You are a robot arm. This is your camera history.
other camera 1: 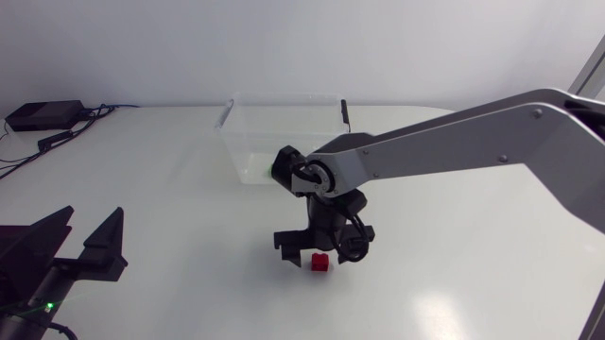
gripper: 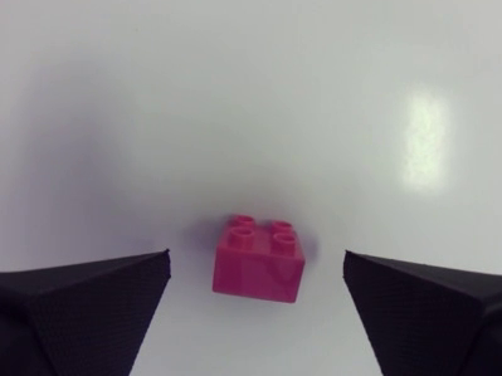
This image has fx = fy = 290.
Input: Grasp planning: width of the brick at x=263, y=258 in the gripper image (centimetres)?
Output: 2.9 cm
